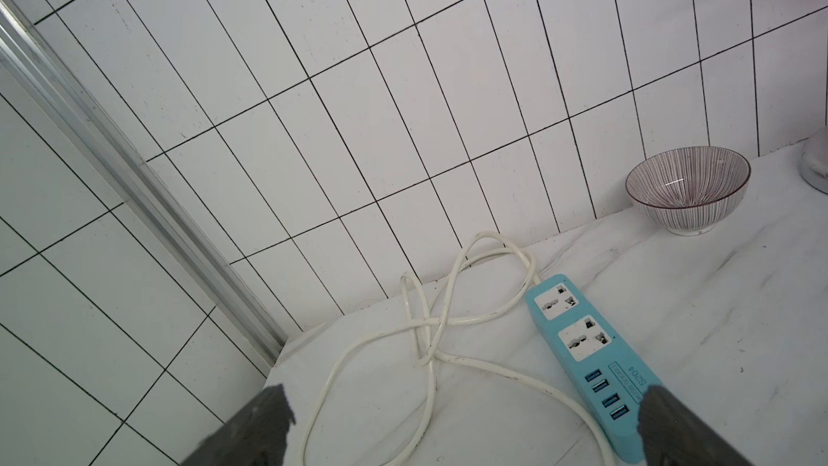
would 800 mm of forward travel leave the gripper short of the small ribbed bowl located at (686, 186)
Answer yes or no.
No
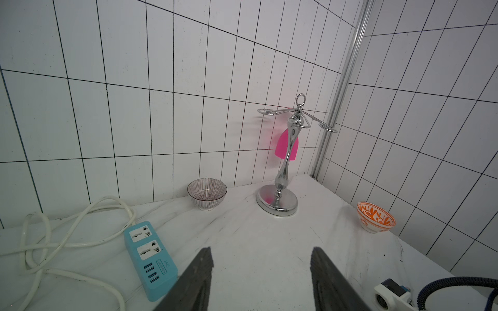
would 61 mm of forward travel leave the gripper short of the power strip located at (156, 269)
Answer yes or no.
Yes
